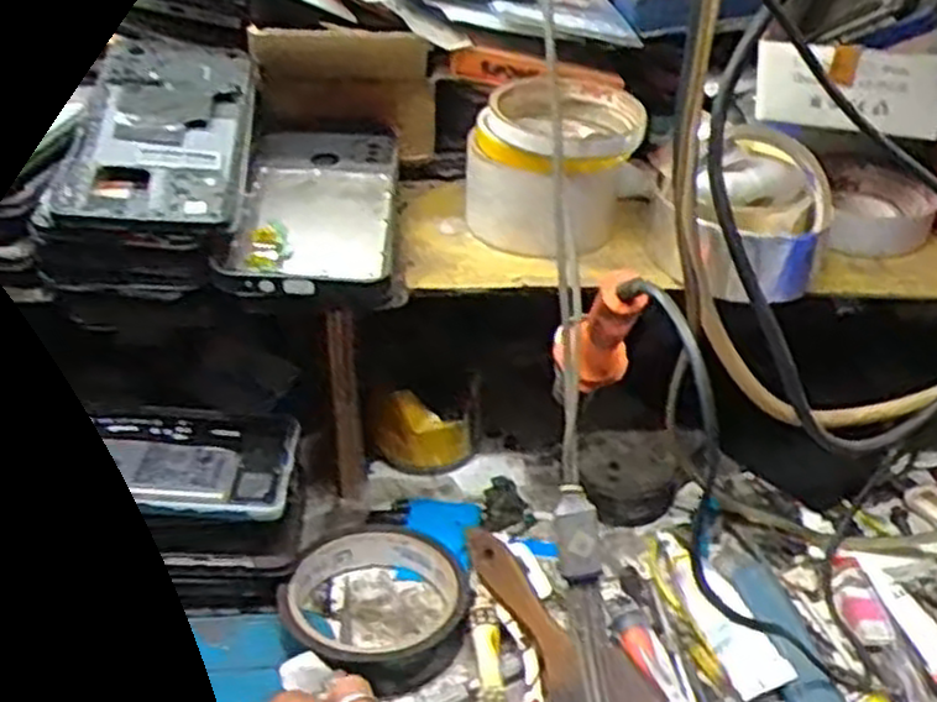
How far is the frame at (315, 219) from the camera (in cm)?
49.4
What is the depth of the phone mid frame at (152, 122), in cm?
47.6
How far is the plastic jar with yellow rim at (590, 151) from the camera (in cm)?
53.7
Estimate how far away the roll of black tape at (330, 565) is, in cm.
47.8
